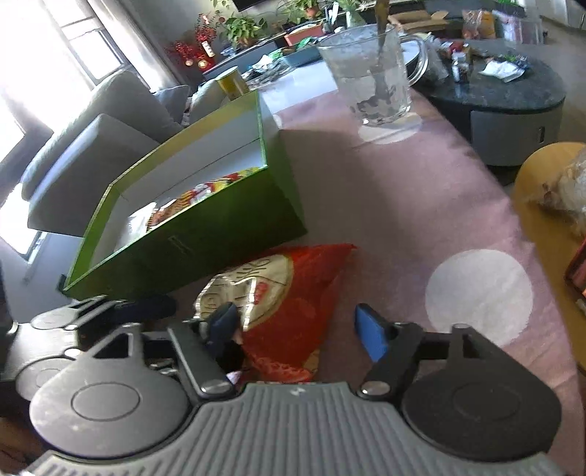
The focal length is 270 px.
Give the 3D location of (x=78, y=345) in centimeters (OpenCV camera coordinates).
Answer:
(-12.7, 5.9, 11.3)

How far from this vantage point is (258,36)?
179.3 cm

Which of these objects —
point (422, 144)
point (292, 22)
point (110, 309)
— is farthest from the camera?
point (292, 22)

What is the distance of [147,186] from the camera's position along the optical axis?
1.239 ft

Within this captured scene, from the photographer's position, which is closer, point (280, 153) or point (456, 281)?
point (456, 281)

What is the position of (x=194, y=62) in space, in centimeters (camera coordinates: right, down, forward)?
(-88.8, -158.1, 186.5)

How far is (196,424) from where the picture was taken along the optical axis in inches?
1.70

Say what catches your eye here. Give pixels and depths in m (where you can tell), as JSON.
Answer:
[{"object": "grey sofa", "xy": [87, 146], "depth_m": 0.435}, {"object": "clear glass mug", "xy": [370, 73]}]

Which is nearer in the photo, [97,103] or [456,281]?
[456,281]

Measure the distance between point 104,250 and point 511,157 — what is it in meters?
0.946

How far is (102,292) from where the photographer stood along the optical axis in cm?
23.7

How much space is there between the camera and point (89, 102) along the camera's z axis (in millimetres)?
460

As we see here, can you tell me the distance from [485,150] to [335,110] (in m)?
0.553

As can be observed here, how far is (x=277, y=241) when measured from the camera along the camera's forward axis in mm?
224

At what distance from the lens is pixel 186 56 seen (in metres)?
1.800

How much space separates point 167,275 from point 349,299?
0.542 ft

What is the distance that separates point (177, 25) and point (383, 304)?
107.23 inches

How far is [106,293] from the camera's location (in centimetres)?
24.0
